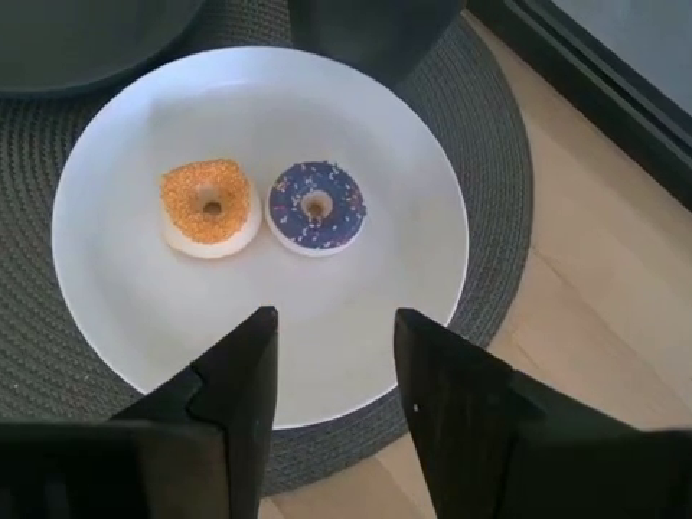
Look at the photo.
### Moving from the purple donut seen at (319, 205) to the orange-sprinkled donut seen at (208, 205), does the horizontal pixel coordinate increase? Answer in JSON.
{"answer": "no"}

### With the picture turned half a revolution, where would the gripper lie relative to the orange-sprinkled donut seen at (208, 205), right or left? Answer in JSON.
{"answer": "left"}

